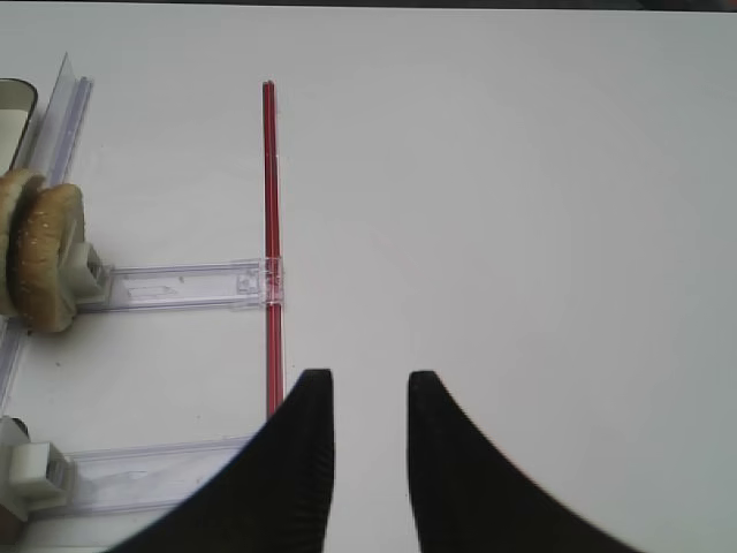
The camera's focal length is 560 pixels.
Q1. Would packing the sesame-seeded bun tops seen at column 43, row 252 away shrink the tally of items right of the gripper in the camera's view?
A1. No.

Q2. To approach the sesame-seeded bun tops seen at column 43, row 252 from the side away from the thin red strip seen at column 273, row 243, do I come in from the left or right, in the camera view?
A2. Left.

